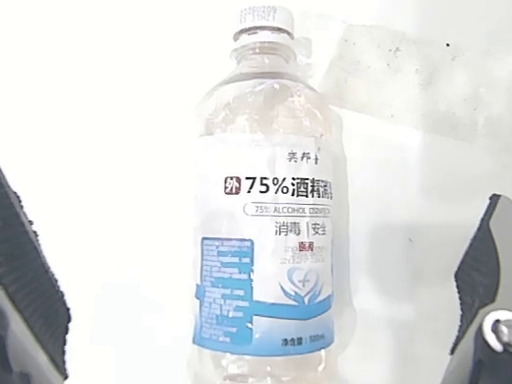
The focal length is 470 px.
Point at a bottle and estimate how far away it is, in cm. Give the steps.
Position in the image: (263, 336)
Opposite edges: (197, 210), (333, 212)
Apparent span = sqrt((333 - 197)^2 + (212 - 210)^2) = 136 px
Physical span: about 5.8 cm
Distance = focal length * physical span / apparent span = 470 * 5.8 / 136 = 20.0 cm
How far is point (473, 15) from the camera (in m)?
0.23
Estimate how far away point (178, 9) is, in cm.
27.1
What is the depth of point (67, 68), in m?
0.29
